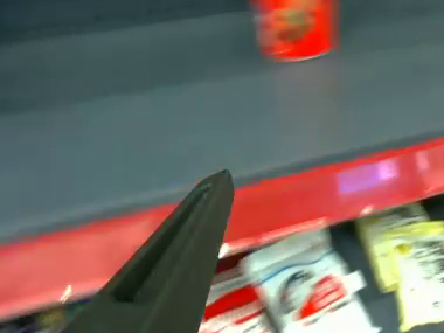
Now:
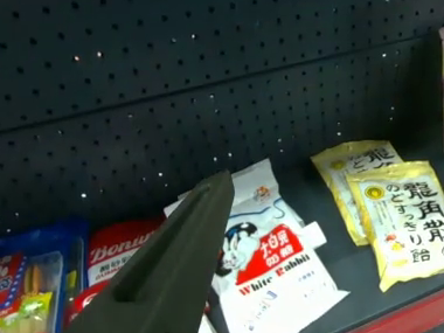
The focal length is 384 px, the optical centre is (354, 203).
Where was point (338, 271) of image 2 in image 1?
[374, 310]
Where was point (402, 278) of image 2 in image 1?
[419, 323]
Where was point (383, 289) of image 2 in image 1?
[404, 331]
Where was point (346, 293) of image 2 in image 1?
[380, 329]
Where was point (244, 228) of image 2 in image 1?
[300, 276]
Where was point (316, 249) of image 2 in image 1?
[358, 292]
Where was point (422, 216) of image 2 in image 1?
[438, 272]
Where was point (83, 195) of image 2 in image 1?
hidden
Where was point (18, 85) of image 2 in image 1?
hidden
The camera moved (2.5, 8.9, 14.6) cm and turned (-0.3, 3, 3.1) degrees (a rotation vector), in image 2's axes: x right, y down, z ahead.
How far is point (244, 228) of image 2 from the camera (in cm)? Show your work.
Match in image 1: (300, 276)
Lens distortion: small
Without the rotation = (300, 276) rotated by (0.3, -3, -3.1) degrees = (283, 278)
Shift in y = 278 − 228 = 50 px
Pixels from centre = 278 − 203 = 75 px
Depth = (focal length × move down − pixels from centre × move ahead) ÷ shift = (384 × 8.9 − 75 × 14.6) ÷ 50 = (3417.6 − 1095) ÷ 50 = 2322.6 ÷ 50 = 46.5 cm
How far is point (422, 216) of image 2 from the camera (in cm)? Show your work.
Match in image 1: (438, 272)
Lens distortion: small
Without the rotation = (438, 272) rotated by (0.3, -3, -3.1) degrees = (421, 265)
Shift in y = 265 − 216 = 49 px
Pixels from centre = 265 − 203 = 62 px
Depth = (focal length × move down − pixels from centre × move ahead) ÷ shift = (384 × 8.9 − 62 × 14.6) ÷ 49 = (3417.6 − 905.2) ÷ 49 = 2512.4 ÷ 49 = 51.3 cm
